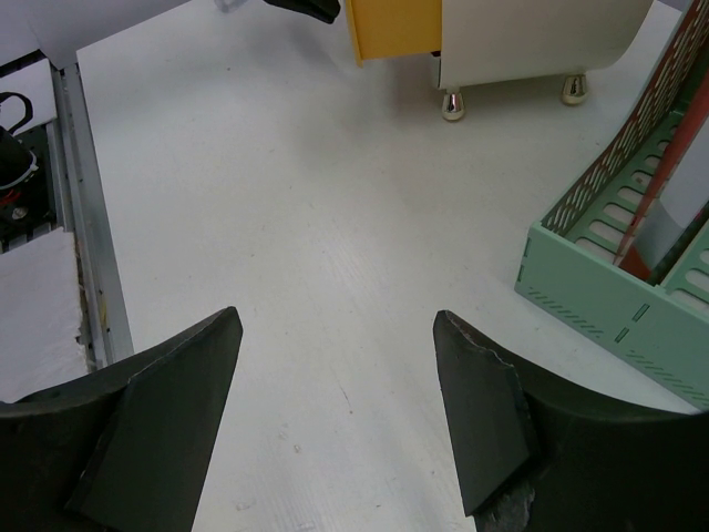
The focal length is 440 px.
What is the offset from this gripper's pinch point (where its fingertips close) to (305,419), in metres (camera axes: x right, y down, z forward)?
(-0.032, 0.097, 0.184)

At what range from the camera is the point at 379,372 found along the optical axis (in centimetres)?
34.2

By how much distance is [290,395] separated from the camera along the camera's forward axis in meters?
0.346

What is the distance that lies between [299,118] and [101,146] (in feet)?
0.901

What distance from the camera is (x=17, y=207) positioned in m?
0.522

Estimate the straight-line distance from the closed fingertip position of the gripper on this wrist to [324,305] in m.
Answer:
0.235

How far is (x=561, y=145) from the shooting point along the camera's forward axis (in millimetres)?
429

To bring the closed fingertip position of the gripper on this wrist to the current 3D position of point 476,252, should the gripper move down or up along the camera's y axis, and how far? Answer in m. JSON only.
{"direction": "up", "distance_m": 0.035}

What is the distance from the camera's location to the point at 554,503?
66 millimetres

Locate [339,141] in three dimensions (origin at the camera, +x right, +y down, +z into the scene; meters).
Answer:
(-0.017, -0.148, 0.490)

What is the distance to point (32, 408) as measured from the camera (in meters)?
0.064

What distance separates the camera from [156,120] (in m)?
0.577

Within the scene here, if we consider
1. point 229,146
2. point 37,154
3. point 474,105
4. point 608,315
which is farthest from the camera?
point 37,154

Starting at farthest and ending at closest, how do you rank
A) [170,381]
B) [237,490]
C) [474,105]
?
1. [474,105]
2. [237,490]
3. [170,381]

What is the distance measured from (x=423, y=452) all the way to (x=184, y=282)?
27.4 centimetres

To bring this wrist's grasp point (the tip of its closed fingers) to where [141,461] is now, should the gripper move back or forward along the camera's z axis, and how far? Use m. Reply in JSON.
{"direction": "back", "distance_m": 0.067}

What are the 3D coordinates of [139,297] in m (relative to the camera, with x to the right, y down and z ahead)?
(-0.213, 0.025, 0.425)

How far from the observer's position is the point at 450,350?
0.421 feet

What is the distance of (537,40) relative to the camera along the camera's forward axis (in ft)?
1.209

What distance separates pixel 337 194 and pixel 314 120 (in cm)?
12.7

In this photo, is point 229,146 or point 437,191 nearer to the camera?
point 437,191

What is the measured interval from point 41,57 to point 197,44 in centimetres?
31.0

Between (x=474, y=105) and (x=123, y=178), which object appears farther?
(x=123, y=178)

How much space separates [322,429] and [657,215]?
25.8cm

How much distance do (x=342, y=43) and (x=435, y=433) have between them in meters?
0.517

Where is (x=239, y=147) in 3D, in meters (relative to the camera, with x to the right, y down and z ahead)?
(-0.137, -0.149, 0.516)

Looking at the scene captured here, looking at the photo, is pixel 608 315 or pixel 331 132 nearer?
pixel 608 315
